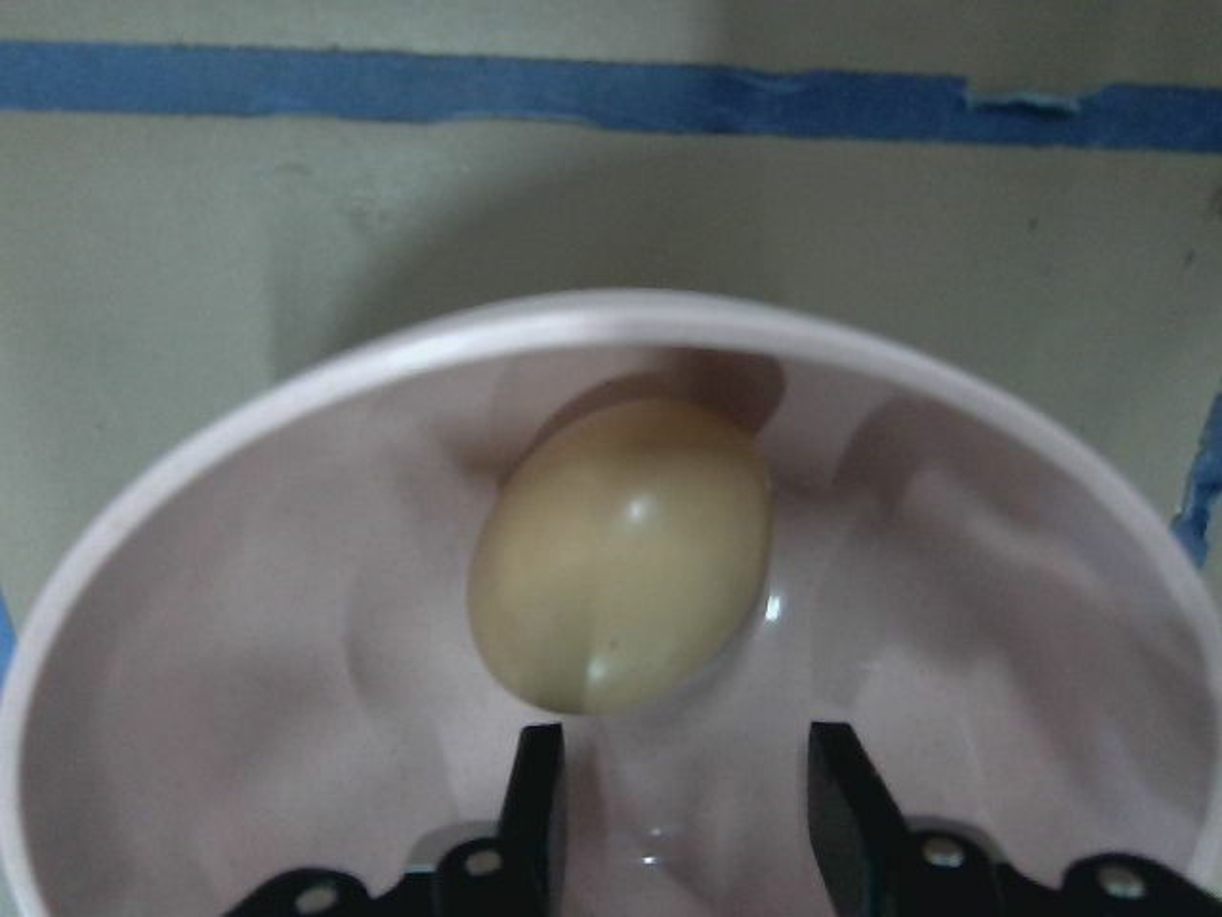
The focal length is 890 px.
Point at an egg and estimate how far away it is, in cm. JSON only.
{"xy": [621, 562], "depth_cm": 13.3}
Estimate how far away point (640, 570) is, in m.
0.132
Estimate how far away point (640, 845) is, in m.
0.177
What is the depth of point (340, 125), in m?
0.137
